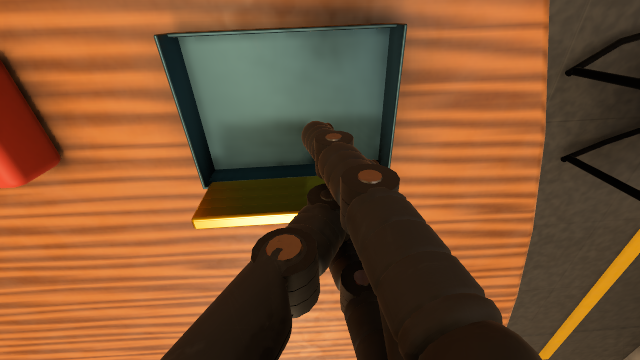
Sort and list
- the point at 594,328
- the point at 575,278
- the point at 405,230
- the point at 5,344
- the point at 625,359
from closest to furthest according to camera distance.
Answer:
the point at 405,230 < the point at 5,344 < the point at 575,278 < the point at 594,328 < the point at 625,359

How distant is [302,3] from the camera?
0.688 ft

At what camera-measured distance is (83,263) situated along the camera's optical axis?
344mm

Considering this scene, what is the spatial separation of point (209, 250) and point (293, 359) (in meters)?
0.317

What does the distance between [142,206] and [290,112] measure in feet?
0.676

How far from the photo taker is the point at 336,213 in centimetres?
10.2

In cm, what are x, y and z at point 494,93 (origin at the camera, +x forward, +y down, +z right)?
(25.7, -8.5, 17.1)

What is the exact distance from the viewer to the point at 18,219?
30.2cm

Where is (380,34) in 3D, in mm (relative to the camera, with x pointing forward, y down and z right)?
(221, -122, 51)

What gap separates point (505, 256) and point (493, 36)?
30.9 centimetres

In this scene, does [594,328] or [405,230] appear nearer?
[405,230]

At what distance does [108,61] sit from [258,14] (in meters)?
0.134

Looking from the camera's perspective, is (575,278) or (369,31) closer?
(369,31)

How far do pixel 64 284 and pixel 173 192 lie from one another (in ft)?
0.780

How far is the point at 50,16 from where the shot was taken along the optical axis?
0.205m

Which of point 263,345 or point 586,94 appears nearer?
point 263,345

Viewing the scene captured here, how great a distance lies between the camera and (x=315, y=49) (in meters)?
0.224

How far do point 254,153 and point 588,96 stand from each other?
1.458 metres

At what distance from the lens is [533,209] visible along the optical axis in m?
0.343

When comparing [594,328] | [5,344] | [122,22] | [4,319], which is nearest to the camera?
[122,22]

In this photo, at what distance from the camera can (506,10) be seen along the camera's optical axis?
221mm

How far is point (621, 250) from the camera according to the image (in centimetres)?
161.3

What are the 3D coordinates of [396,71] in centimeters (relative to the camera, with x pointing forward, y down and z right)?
(21.0, -8.6, 6.1)
